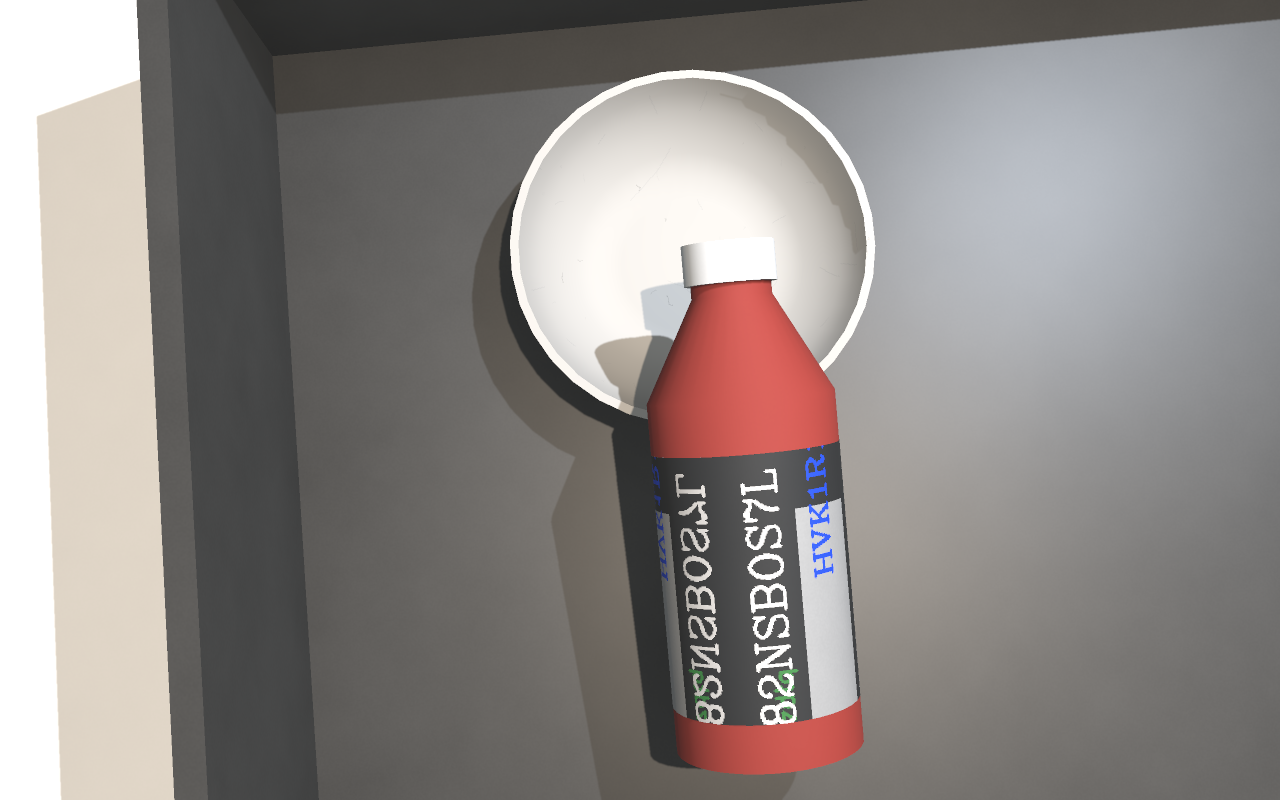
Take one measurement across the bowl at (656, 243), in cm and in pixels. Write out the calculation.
Actual span ≈ 12.8 cm
Endpoints: (514, 282), (863, 188)
Apparent span = sqrt((863 - 514)^2 + (282 - 188)^2) = 361 px
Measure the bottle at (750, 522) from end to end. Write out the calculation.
Actual span ≈ 16.3 cm
Endpoints: (727, 239), (772, 773)
Apparent span = sqrt((772 - 727)^2 + (773 - 239)^2) = 536 px
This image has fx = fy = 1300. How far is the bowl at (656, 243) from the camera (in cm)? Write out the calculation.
Distance = focal length * actual span / apparent span = 1300 * 12.8 / 361 = 46.1 cm
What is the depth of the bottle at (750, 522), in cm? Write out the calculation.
Distance = focal length * actual span / apparent span = 1300 * 16.3 / 536 = 39.5 cm
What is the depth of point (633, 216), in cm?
49.0
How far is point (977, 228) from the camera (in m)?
0.49
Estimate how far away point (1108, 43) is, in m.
0.50
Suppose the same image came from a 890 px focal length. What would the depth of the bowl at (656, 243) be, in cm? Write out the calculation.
Distance = focal length * actual span / apparent span = 890 * 12.8 / 361 = 31.6 cm
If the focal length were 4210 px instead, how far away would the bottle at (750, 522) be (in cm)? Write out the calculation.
Distance = focal length * actual span / apparent span = 4210 * 16.3 / 536 = 128.0 cm
